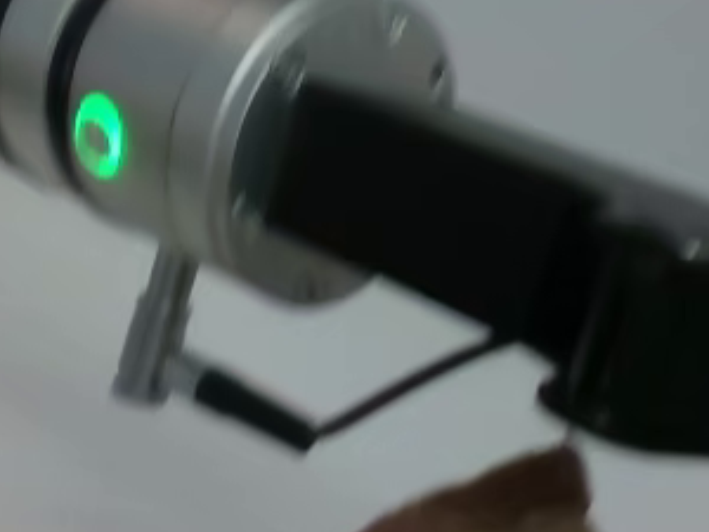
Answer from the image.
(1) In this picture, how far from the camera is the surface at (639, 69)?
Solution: 0.757 m
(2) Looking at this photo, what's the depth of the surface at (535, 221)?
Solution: 0.195 m
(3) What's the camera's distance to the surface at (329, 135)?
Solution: 0.220 m
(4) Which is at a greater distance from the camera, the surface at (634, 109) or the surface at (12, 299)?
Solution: the surface at (634, 109)
